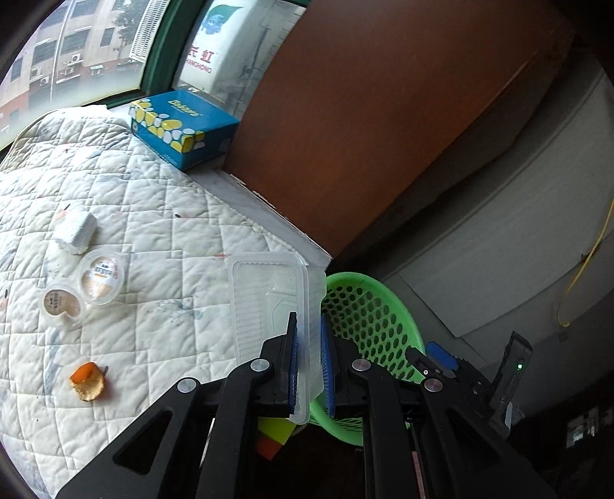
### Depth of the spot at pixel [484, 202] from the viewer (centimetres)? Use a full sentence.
In camera coordinates, the spot at pixel [484, 202] has a depth of 44.8 cm.

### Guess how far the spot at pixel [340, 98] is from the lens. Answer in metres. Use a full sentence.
In this image, the depth of the spot at pixel [340, 98] is roughly 0.281 m.

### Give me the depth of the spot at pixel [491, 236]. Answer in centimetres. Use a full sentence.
The spot at pixel [491, 236] is at a depth of 47.3 cm.

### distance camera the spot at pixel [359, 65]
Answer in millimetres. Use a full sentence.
Seen from the camera, the spot at pixel [359, 65] lies at a depth of 238 mm.

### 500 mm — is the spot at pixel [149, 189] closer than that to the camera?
yes

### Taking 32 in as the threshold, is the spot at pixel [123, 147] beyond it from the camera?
no

